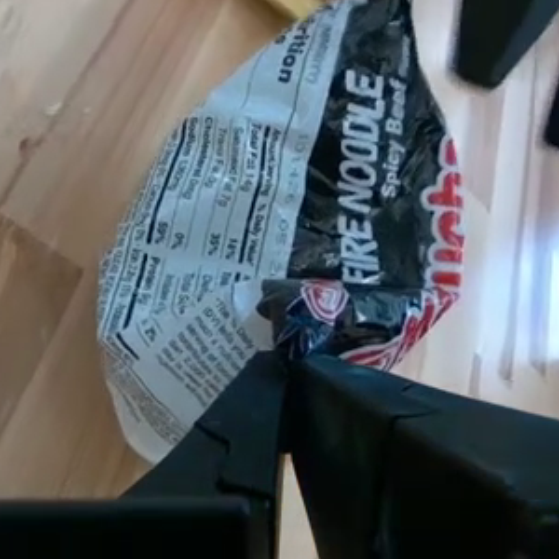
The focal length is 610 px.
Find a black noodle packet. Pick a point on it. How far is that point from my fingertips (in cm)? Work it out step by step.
Where the fingertips would meet: pixel (283, 380), depth ≈ 11.0 cm
Black noodle packet: pixel (286, 250), depth ≈ 12.6 cm
Forward = object depth − fingertip depth = 12.6 − 11.0 = 1.6 cm
Right of the fingertips ≈ 0.2 cm
Down from the fingertips ≈ -2.4 cm
Distance = √(forward² + right² + down²) = √(1.6² + 0.2² + (-2.4)²) = 2.9 cm
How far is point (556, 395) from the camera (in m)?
0.402
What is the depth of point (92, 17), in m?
0.211
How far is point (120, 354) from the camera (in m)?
0.128
